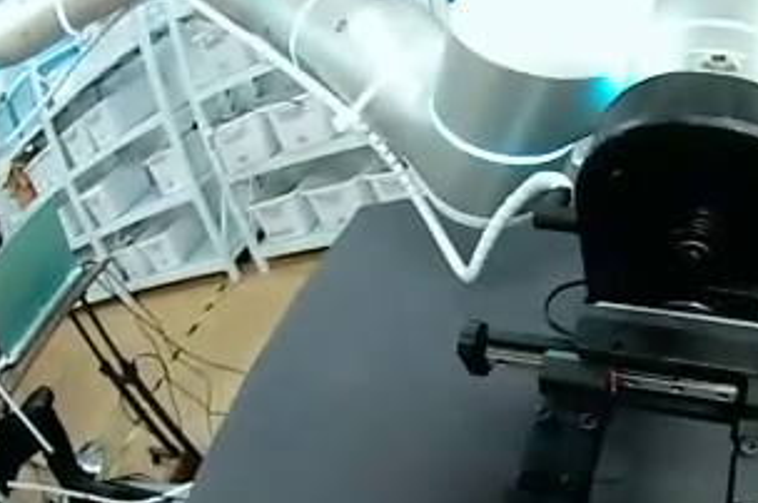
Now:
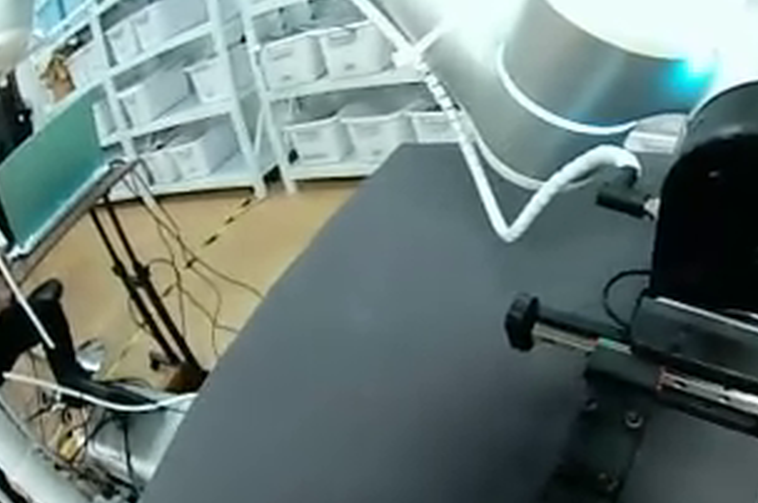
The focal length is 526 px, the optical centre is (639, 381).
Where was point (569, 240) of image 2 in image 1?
[532, 273]
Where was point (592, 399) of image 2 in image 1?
[546, 408]
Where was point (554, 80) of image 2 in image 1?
[485, 118]
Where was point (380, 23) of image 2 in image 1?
[317, 91]
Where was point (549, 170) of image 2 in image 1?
[494, 206]
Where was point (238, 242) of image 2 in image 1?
[218, 328]
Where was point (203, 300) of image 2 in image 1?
[193, 389]
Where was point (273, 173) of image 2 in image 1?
[243, 254]
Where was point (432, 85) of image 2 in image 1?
[375, 144]
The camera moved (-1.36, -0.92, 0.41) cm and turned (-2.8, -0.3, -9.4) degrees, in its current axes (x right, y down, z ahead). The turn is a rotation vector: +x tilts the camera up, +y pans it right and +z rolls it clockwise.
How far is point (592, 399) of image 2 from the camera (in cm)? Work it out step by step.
Match in image 1: (546, 408)
Lens distortion: small
Without the rotation = (546, 408) rotated by (2.8, 0.3, 9.4) degrees = (548, 367)
Disparity in x = 548 - 592 = -44 px
Pixels from centre = 548 - 639 = -91 px
Depth = (focal length · move right - pixels from centre · move ahead) / disparity = (526 · (-1.36) - (-91) · 0.41) / (-44) = (-715.36 - (-37.31)) / (-44) = -678.05 / (-44) = 15.4 cm
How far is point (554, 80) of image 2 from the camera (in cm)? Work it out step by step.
Match in image 1: (485, 118)
Lens distortion: too large to triangulate
Depth ≈ 24.3 cm
